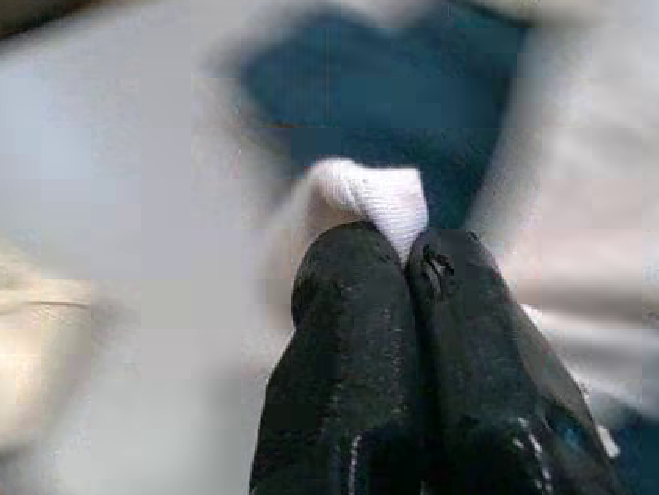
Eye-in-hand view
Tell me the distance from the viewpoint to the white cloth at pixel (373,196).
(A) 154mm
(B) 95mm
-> (B) 95mm
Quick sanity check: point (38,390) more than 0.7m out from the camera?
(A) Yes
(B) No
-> (B) No
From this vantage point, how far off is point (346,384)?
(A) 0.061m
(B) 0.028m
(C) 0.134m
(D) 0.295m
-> (A) 0.061m
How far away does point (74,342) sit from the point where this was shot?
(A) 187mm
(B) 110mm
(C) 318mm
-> (C) 318mm
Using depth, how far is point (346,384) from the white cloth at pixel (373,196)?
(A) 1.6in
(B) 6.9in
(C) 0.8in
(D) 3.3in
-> (A) 1.6in
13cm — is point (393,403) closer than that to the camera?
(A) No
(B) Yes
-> (B) Yes
